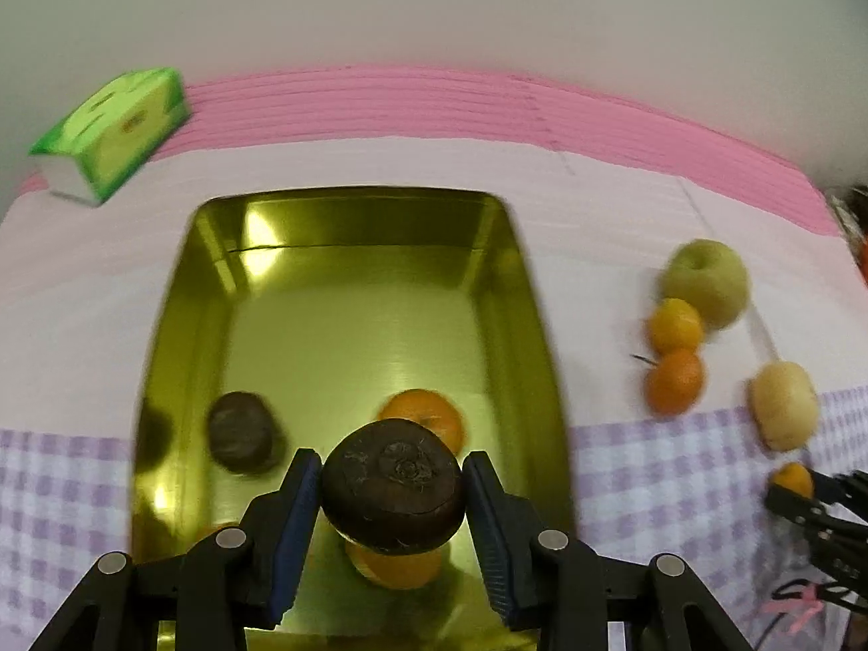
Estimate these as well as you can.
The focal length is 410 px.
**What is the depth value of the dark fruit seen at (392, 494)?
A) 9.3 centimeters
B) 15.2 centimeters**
A

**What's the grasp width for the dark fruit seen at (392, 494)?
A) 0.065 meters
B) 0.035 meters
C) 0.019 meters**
B

